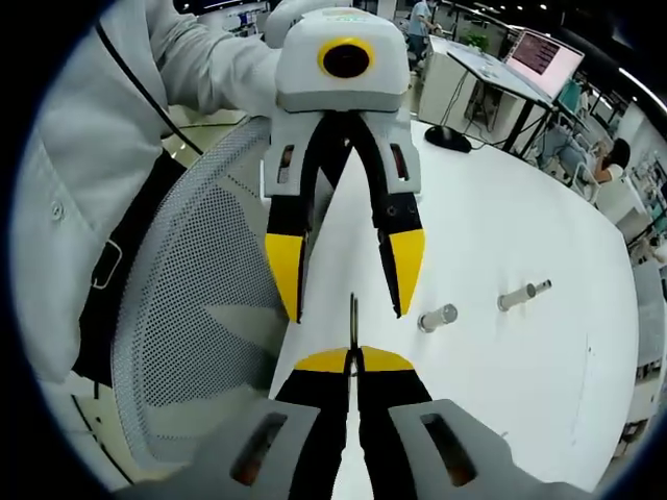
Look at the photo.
Prompt: Which is further into the scene, point (281, 114) or point (391, 74)?
Response: point (281, 114)

Prompt: Estimate depth: point (314, 349). [cm] Roughly is fine. Leave out the unit.
Response: 23

Prompt: How far is point (367, 245) from point (419, 247) (cm)? Roughly is fine. Leave out the unit.
Response: 18

Prompt: Compute the depth of point (194, 359) in camera coordinates. [cm] Roughly is fine. Leave out the unit.
Response: 17

Prompt: Hey, which is nearer the camera, point (419, 247) or point (367, 245)?
Response: point (419, 247)

Prompt: So how far away from us is point (296, 158) in this picture (cm)? Roughly is fine. Leave out the unit.
Response: 12

